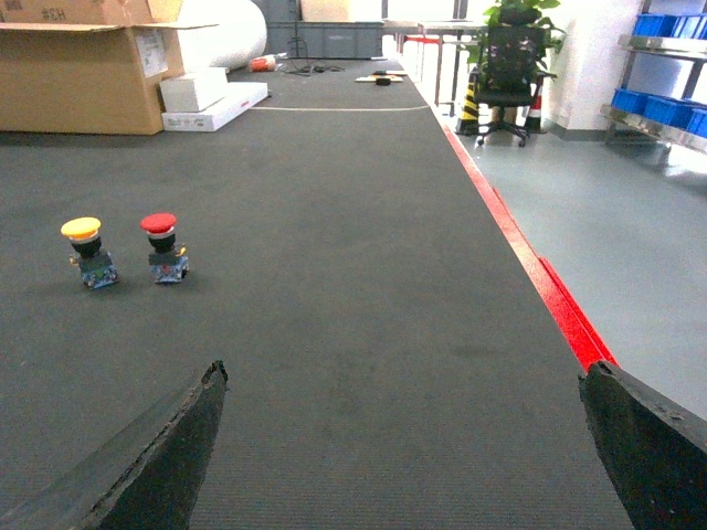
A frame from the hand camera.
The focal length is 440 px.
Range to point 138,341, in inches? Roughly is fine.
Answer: Somewhere near 17 in.
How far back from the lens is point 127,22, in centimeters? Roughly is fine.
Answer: Roughly 108 cm from the viewpoint.
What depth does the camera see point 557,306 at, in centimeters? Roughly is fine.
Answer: 50 cm or so.
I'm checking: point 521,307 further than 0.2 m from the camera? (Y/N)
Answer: Y
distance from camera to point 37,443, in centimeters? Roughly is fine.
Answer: It's roughly 33 cm from the lens.
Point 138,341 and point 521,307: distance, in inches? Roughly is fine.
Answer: It comes to 16 in.
